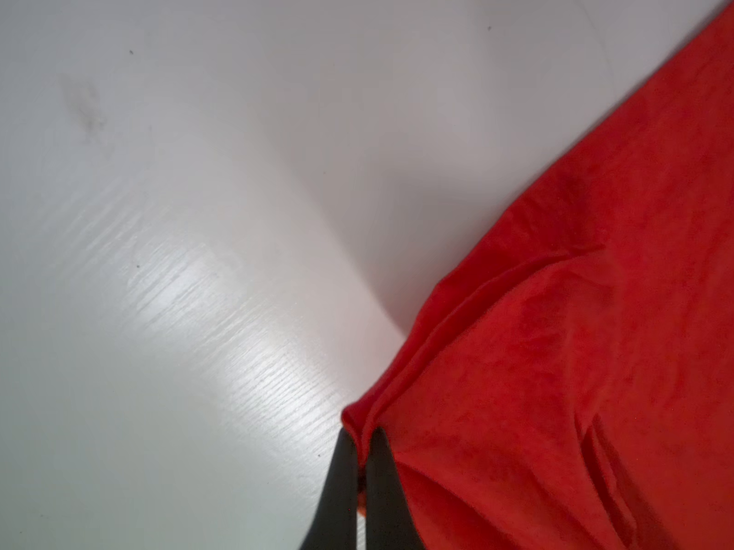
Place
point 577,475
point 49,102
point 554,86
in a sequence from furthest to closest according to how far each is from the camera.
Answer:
point 577,475 → point 554,86 → point 49,102

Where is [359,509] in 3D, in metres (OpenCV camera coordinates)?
(-0.002, 0.058, 0.082)

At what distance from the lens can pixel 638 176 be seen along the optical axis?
135 millimetres

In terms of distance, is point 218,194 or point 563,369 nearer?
point 218,194

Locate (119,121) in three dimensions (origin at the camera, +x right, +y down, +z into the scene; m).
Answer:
(-0.088, -0.051, 0.104)

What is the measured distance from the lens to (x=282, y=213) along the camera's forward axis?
0.124 metres

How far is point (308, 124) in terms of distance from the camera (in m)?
0.116

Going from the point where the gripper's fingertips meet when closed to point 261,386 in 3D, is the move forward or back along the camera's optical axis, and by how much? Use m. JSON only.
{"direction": "forward", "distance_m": 0.050}

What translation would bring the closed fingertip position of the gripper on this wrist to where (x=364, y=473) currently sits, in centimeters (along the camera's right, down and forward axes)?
(0.4, -0.4, -1.9)

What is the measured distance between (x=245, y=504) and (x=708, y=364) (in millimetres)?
247

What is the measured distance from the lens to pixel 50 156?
0.340ft

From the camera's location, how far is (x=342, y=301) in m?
0.140

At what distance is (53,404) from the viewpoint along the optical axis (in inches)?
5.11

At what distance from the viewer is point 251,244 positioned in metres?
0.125

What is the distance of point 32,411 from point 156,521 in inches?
3.18

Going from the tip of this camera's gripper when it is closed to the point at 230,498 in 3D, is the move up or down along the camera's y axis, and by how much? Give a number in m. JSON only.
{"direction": "down", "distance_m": 0.063}

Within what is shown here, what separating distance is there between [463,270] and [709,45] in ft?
0.418

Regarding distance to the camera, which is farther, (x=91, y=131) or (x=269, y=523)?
(x=269, y=523)

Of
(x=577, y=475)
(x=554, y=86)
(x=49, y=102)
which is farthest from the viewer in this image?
(x=577, y=475)

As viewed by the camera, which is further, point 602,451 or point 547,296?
point 602,451

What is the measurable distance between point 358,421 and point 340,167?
0.089m

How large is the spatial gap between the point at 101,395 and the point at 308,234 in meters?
0.116

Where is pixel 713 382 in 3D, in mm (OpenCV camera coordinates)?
(172, 50, 162)

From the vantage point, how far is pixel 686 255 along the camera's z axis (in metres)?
0.145

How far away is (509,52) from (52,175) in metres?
0.176

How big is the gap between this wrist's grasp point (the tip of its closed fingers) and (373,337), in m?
0.058

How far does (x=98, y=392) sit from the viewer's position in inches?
5.19
